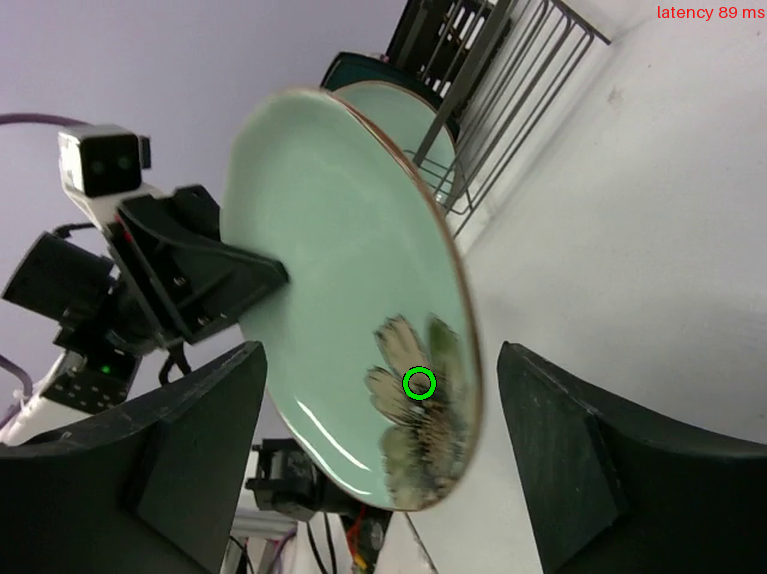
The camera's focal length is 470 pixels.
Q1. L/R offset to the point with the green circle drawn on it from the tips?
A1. 1.6 cm to the right

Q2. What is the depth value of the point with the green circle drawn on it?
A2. about 19.1 cm

